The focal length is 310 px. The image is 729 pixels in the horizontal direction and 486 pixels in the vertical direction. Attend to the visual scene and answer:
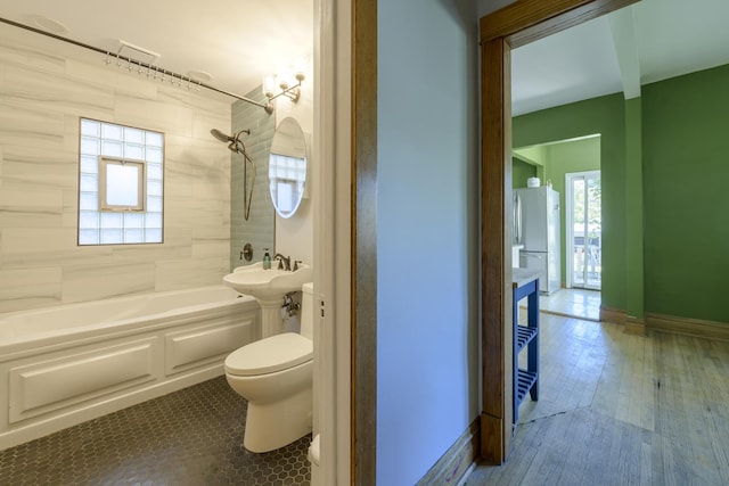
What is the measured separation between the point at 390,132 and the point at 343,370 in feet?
2.52

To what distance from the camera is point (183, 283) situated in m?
3.05

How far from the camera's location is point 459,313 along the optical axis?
1378 millimetres

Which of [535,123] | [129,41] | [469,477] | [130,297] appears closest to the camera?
[469,477]

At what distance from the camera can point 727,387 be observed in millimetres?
2031

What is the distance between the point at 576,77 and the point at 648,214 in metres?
1.67

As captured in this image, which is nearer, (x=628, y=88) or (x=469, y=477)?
(x=469, y=477)

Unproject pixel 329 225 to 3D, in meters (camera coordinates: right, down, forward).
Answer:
(-0.11, -0.05, 0.93)

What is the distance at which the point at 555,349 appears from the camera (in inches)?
107

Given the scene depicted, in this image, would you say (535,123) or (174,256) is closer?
(174,256)

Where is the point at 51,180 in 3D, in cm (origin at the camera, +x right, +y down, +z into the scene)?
(-242, -49, 237)

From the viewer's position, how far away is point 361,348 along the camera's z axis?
0.91m

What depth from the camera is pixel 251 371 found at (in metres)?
1.50

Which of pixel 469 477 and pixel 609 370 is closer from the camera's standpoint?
pixel 469 477

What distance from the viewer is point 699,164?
3.04 meters

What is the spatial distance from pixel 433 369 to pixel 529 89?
11.3ft

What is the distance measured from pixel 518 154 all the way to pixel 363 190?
461cm

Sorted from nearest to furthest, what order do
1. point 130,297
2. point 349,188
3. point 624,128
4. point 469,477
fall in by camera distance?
point 349,188, point 469,477, point 130,297, point 624,128

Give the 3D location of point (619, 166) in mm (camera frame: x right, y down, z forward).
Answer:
(2815, -844, 3387)

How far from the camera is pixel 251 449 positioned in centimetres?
157

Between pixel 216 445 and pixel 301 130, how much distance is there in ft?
6.87

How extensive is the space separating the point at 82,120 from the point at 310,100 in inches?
74.6

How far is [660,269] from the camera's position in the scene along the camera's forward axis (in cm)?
328
